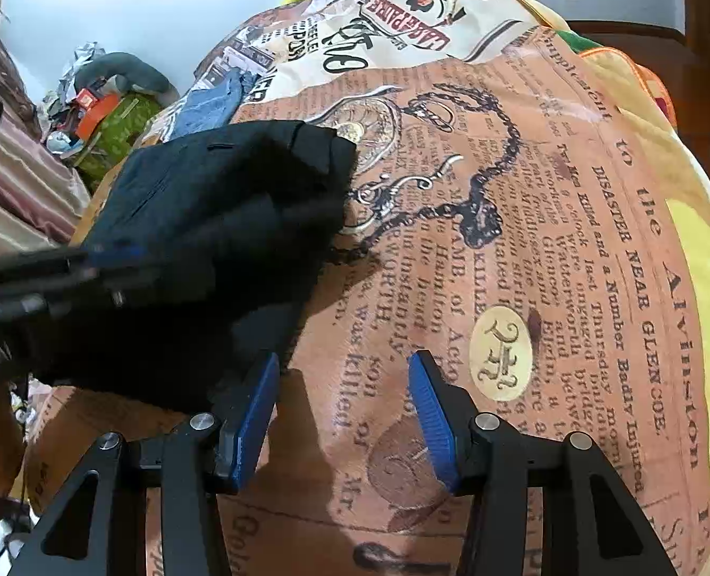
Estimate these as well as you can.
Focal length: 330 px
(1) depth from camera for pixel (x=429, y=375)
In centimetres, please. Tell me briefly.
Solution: Roughly 9.8 cm from the viewpoint.
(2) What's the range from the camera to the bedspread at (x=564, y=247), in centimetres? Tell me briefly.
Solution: About 15.6 cm.
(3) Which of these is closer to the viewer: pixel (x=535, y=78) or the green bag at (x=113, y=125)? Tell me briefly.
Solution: Closer: pixel (x=535, y=78)
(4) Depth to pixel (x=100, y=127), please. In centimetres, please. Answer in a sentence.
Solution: I'd say 110.2 cm.
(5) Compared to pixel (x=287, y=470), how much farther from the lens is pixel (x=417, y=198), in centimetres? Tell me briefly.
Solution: Around 7.7 cm deeper.
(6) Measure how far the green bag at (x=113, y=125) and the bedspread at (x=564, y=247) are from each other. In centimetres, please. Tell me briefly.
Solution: Close to 183.4 cm.
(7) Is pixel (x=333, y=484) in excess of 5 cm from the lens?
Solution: yes
